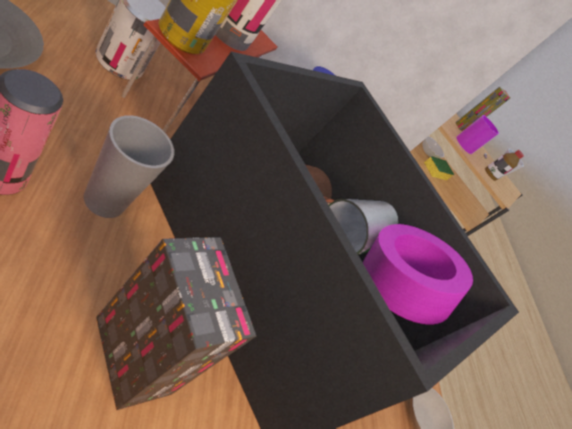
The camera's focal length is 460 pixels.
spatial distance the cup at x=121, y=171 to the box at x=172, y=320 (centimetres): 19
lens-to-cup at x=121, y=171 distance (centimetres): 48
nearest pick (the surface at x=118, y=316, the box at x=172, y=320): box at x=172, y=320
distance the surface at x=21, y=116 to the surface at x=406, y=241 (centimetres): 42
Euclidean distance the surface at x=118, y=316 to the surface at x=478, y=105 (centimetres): 155
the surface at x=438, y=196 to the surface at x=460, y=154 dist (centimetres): 103
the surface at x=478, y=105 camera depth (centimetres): 164
